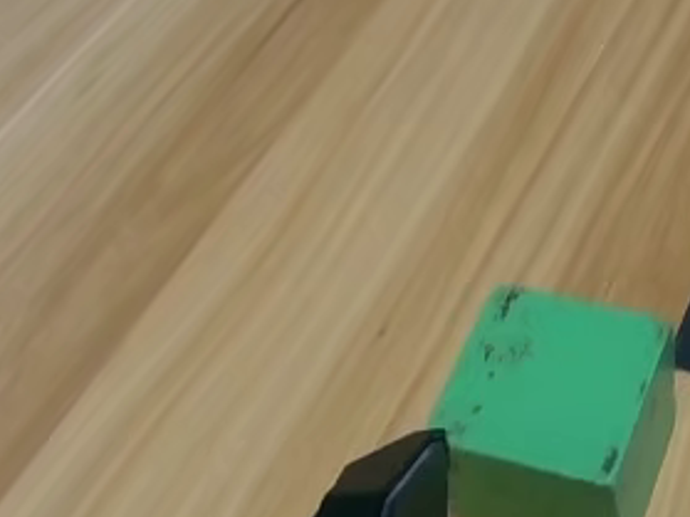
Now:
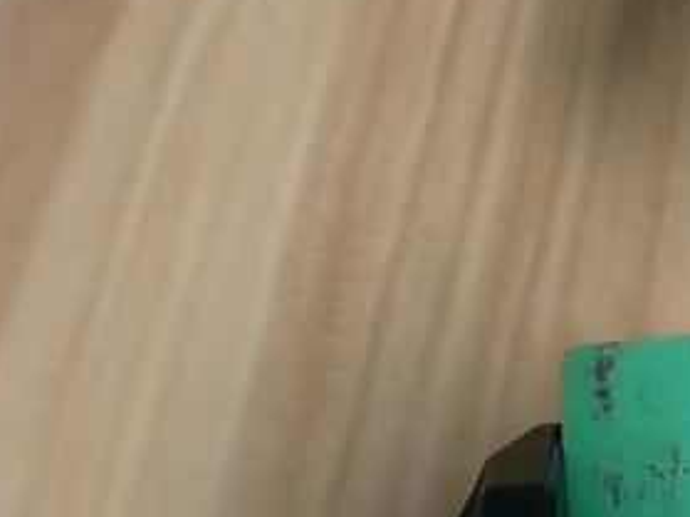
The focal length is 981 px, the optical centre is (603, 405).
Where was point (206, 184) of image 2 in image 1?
[474, 20]
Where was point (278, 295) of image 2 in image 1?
[510, 84]
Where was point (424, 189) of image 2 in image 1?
[622, 38]
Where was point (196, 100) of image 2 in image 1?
out of view
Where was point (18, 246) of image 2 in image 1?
[345, 40]
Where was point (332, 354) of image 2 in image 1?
[540, 119]
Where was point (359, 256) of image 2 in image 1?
[570, 69]
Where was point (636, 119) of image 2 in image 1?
out of view
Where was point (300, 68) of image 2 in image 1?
out of view
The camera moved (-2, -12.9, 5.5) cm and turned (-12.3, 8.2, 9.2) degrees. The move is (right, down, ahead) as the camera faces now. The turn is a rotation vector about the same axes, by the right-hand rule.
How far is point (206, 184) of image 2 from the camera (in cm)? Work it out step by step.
Match in image 1: (474, 20)
Lens distortion: small
Corrected for the turn = (474, 20) rotated by (12.3, -8.2, -9.2) degrees = (214, -226)
Disparity in y = -226 - 184 = -410 px
Pixels from centre = -226 - 405 = -631 px
Depth = (focal length · move down - pixels from centre · move ahead) / disparity = (981 · (-12.9) - (-631) · 5.5) / (-410) = (-12654.9 - (-3470.5)) / (-410) = -9184.4 / (-410) = 22.4 cm
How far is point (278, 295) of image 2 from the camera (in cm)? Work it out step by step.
Match in image 1: (510, 84)
Lens distortion: small
Corrected for the turn = (510, 84) rotated by (12.3, -8.2, -9.2) degrees = (272, -150)
Disparity in y = -150 - 295 = -445 px
Pixels from centre = -150 - 405 = -555 px
Depth = (focal length · move down - pixels from centre · move ahead) / disparity = (981 · (-12.9) - (-555) · 5.5) / (-445) = (-12654.9 - (-3052.5)) / (-445) = -9602.4 / (-445) = 21.6 cm
